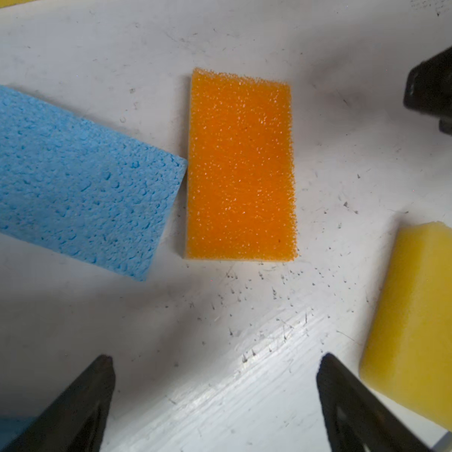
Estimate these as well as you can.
the depth at the orange sponge near (240, 164) (inches)? Leave out the unit. Answer: 6.5
Quick check: width of the orange sponge near (240, 164) (inches)? Leave out the unit. Answer: 2.7
The orange sponge near (240, 164) — real length (inches)? Leave out the unit. Answer: 4.6
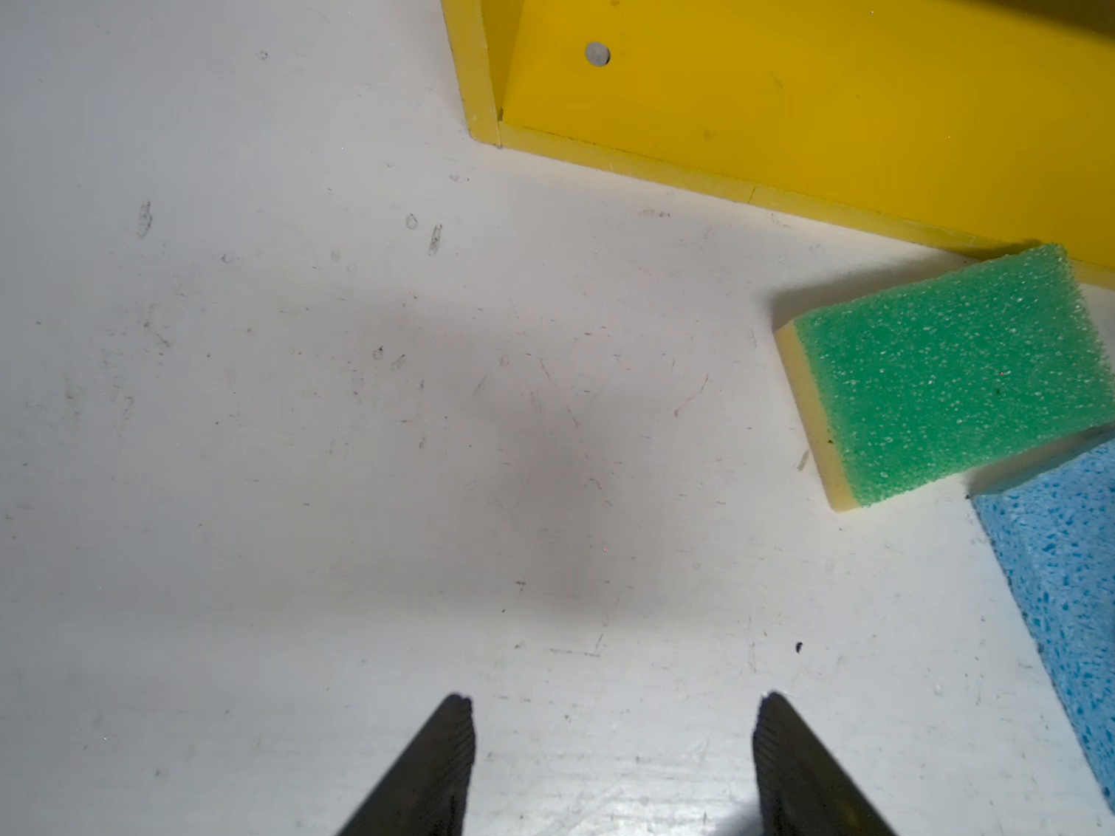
the depth at the green sponge near (955, 375) (inches)? Leave out the unit. Answer: 7.1
The green sponge near (955, 375) — real length (inches)? Leave out the unit. Answer: 4.6
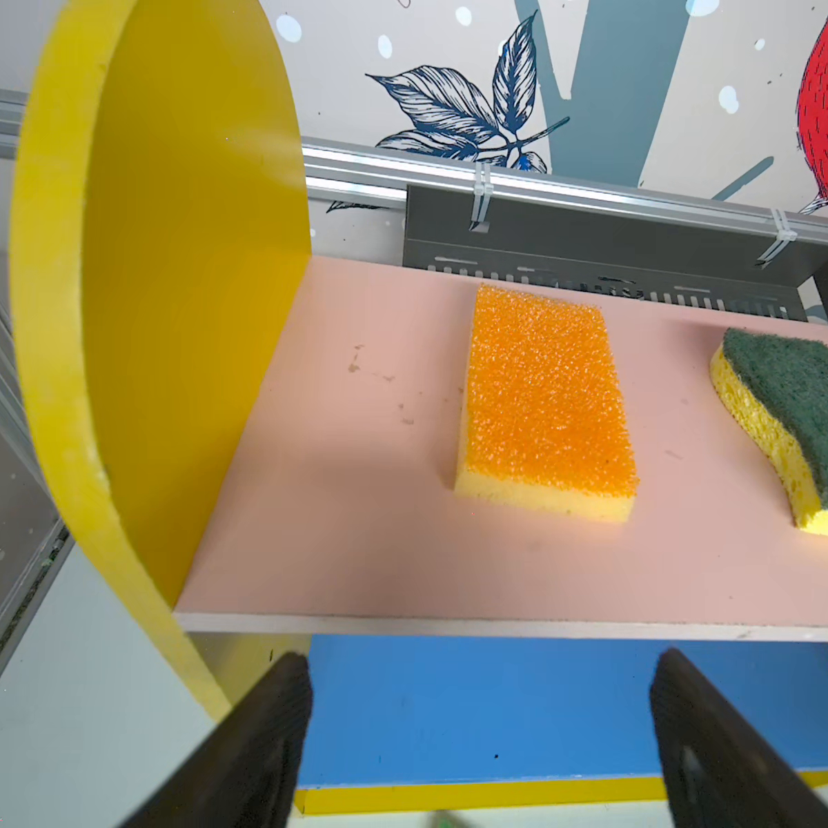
the depth at the orange foam rectangle near (546, 401) (inches)? Leave out the unit. Answer: 7.7
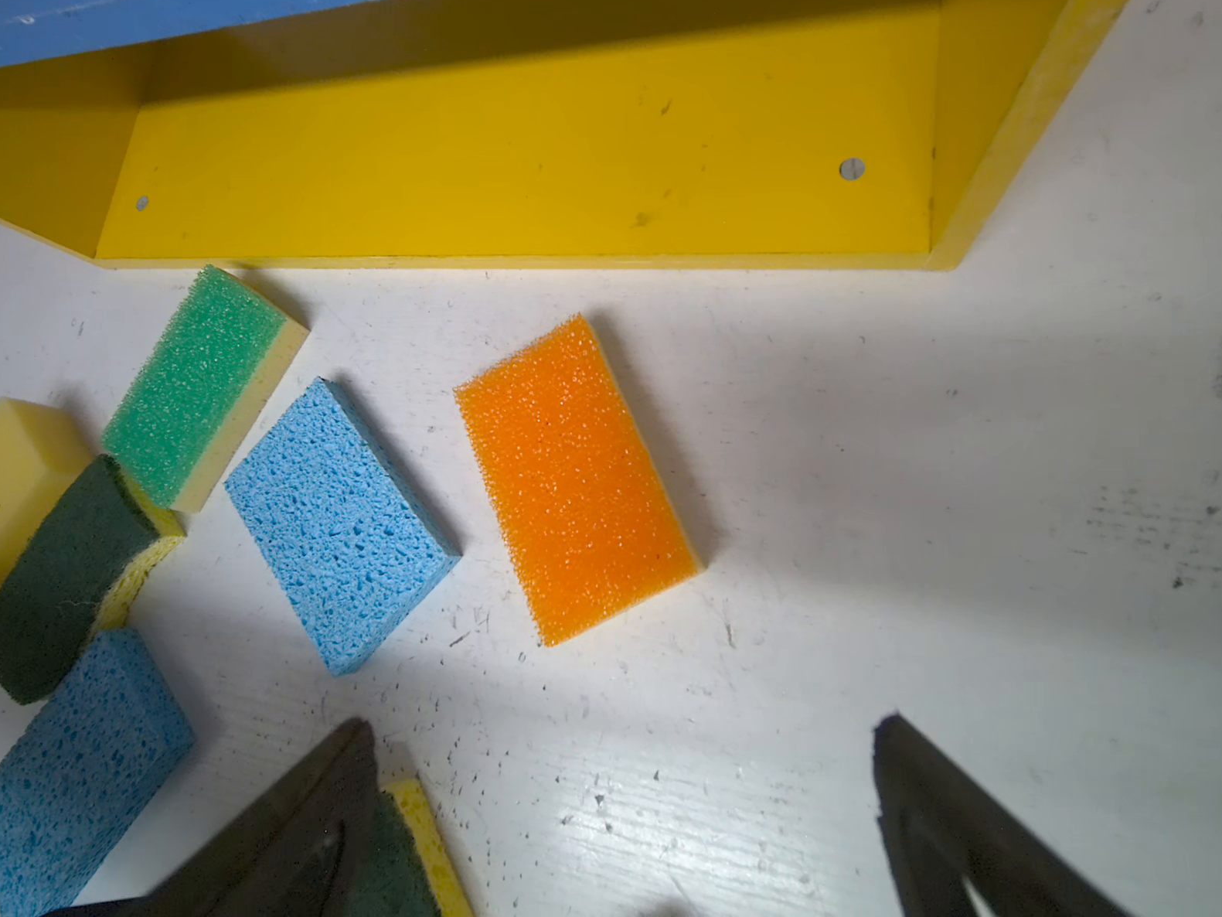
the depth at the orange sponge near (576, 478) (inches)? Leave out the unit. Answer: 8.5
